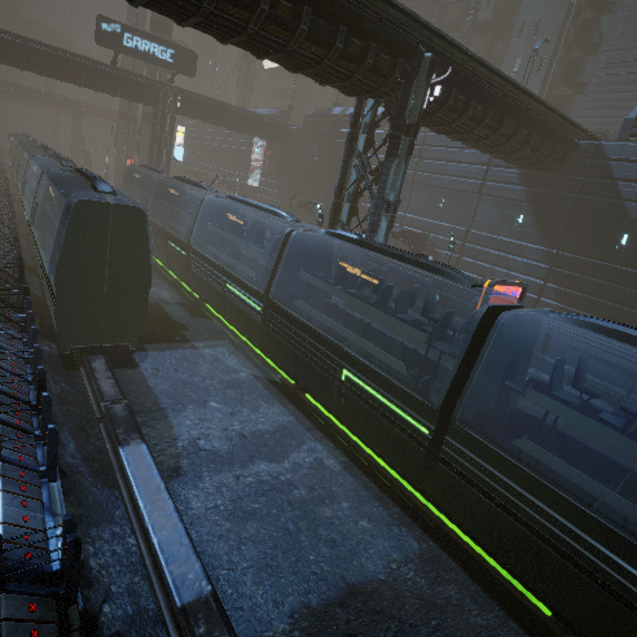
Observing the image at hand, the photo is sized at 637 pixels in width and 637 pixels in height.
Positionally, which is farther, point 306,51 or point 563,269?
point 563,269

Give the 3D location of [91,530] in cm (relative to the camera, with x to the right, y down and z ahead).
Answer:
(-439, 408, 805)

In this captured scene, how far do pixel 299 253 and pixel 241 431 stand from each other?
6.65 metres

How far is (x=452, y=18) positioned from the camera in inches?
1701

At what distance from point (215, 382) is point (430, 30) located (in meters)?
14.2

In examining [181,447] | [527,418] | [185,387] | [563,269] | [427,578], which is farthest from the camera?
[563,269]

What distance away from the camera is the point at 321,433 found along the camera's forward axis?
1372cm

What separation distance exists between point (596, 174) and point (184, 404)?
2366cm

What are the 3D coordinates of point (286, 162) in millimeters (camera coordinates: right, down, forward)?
(-3574, -17430, 45732)

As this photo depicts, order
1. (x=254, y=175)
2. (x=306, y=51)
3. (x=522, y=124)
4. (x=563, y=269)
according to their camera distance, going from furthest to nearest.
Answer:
(x=254, y=175) → (x=563, y=269) → (x=522, y=124) → (x=306, y=51)

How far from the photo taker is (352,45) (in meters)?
13.0

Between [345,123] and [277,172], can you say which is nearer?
[345,123]

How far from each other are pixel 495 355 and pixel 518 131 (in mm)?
14961

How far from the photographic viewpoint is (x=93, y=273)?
1267 centimetres

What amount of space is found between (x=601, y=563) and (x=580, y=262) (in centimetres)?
1985

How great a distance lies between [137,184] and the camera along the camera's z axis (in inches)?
1237

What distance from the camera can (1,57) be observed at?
97.4 feet

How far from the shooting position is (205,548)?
28.6 ft

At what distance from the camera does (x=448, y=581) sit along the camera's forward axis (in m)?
9.31

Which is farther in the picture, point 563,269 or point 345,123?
point 345,123

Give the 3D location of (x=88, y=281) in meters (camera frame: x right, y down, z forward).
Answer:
(-7.09, -1.15, 12.67)

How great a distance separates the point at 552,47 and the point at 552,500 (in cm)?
4174

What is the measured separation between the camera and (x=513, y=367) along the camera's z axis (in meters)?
10.0
